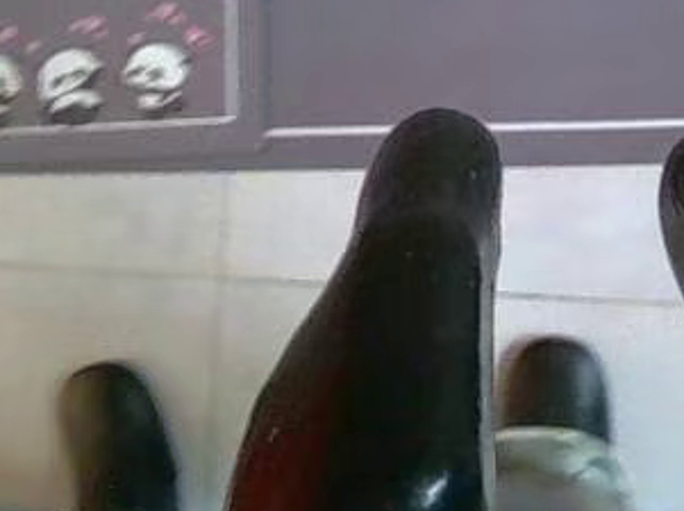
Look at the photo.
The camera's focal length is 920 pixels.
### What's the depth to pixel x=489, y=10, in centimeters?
About 62.2 centimeters

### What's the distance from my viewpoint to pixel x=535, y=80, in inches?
About 24.3 inches

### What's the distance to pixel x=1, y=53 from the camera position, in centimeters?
About 72.2 centimeters

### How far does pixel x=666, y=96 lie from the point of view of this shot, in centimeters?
About 59.2 centimeters

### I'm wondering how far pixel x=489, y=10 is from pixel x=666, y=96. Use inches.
About 5.4 inches

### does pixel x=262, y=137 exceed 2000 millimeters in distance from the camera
No

